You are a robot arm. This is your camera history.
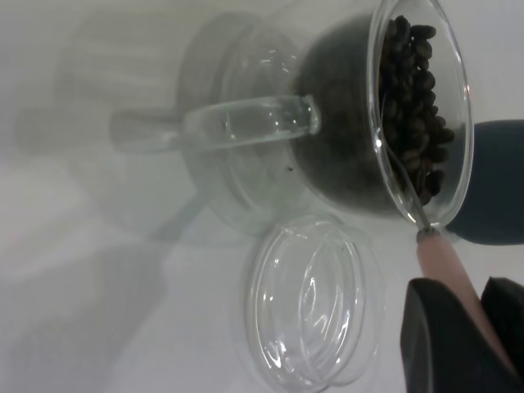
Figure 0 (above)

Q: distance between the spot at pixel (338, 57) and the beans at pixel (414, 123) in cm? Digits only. 4.8
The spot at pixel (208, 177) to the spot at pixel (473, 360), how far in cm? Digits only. 14.2
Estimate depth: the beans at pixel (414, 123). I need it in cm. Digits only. 19.5
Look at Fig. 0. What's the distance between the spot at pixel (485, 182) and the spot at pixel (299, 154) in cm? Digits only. 20.8
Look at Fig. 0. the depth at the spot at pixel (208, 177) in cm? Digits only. 21.0
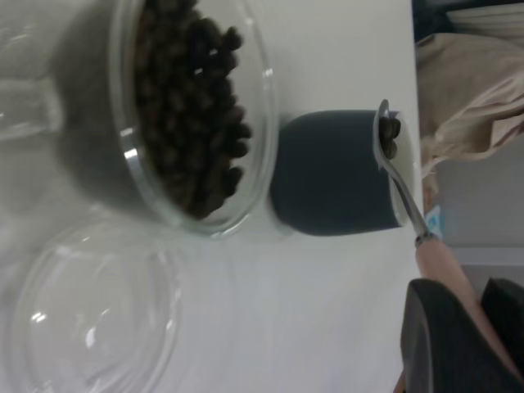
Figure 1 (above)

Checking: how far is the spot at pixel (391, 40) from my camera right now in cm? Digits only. 68.0
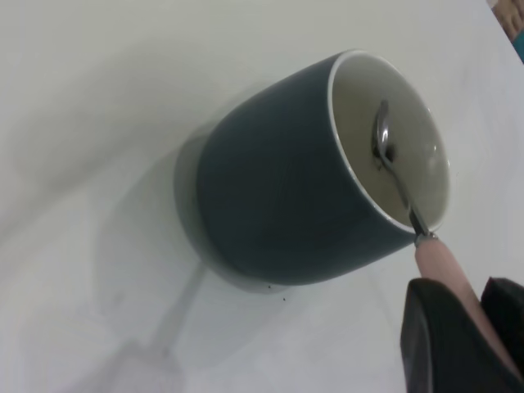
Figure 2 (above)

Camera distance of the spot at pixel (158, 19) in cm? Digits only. 25.9
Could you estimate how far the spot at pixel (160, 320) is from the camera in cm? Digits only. 20.9
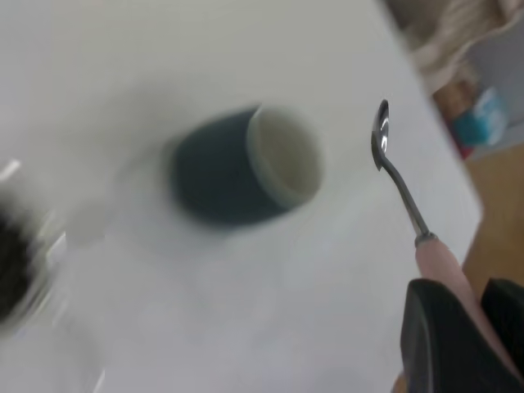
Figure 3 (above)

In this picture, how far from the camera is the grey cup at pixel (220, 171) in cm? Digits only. 34.2
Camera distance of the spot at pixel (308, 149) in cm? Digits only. 37.5
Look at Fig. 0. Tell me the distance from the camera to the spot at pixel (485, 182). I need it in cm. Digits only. 34.1
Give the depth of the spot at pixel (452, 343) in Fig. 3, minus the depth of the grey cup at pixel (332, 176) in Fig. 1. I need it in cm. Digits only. -23.5
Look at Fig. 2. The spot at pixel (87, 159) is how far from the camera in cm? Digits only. 20.9
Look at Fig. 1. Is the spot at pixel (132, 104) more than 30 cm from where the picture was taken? no
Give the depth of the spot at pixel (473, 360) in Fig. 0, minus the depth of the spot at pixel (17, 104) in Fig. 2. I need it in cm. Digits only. -11.0
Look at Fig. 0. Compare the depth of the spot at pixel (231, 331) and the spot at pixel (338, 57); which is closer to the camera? spot at pixel (338, 57)
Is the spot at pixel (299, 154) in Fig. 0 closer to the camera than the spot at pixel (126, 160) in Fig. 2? yes
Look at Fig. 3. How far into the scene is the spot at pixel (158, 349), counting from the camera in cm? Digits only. 33.9
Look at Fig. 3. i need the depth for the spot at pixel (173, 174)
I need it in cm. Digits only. 38.2
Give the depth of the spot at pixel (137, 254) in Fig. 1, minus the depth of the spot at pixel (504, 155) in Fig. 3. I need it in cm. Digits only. -147.7
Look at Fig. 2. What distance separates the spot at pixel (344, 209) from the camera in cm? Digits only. 18.0
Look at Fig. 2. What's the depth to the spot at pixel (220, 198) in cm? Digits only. 21.7
